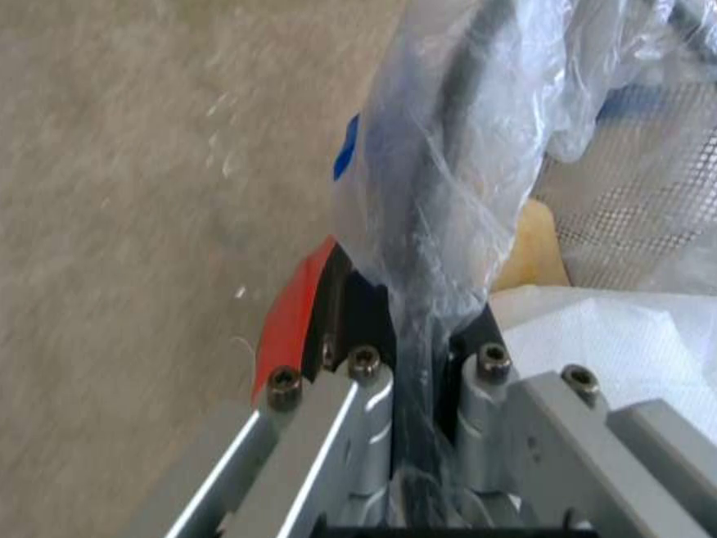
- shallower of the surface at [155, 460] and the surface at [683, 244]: The surface at [683, 244].
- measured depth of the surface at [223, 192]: 45.7 centimeters.
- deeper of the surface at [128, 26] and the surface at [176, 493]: The surface at [128, 26].
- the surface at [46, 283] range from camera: 39.3 centimeters.
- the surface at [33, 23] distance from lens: 41.7 centimeters.
